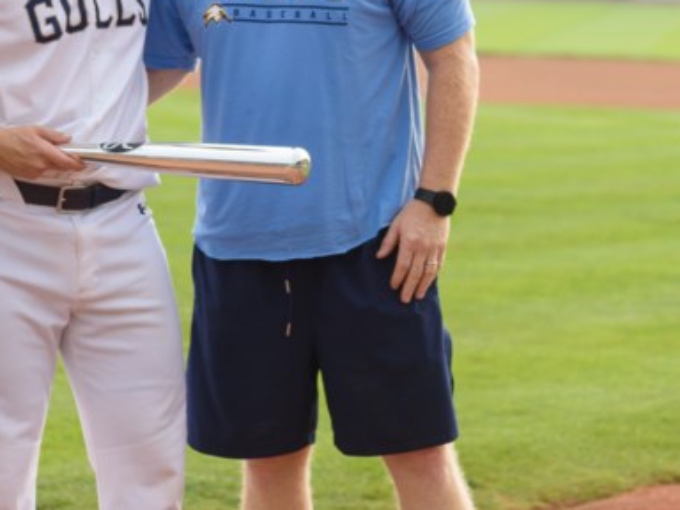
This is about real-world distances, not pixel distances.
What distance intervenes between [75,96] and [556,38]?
3287cm

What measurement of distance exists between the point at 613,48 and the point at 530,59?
3.17 m

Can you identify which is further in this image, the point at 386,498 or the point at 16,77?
the point at 386,498

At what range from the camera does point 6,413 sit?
15.1 feet

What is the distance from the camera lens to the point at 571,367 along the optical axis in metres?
9.92

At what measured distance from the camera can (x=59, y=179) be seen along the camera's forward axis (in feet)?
14.8

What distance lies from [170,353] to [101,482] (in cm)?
32

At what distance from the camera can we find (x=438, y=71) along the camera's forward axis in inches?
189

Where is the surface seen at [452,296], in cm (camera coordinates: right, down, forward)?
(59, 22, 1173)

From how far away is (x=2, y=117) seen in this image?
14.9 ft

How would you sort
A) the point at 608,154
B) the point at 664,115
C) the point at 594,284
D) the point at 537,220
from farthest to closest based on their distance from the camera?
the point at 664,115
the point at 608,154
the point at 537,220
the point at 594,284

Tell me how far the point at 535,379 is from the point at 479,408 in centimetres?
72

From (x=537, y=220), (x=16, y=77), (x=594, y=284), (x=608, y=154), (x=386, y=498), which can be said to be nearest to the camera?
(x=16, y=77)

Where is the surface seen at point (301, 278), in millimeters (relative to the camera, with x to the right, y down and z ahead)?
(-83, 52, 4784)

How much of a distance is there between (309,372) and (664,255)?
8.85m

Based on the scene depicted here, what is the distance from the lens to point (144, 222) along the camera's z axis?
473 cm

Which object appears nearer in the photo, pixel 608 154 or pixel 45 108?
pixel 45 108

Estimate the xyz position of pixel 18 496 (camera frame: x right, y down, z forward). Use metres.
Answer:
(-0.68, 0.51, 4.61)

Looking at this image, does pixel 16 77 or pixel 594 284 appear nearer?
pixel 16 77

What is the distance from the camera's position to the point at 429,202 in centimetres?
471

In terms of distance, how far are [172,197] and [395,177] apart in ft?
36.0

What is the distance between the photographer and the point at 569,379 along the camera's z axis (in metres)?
9.63

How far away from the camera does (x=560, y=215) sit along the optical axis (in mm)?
15287
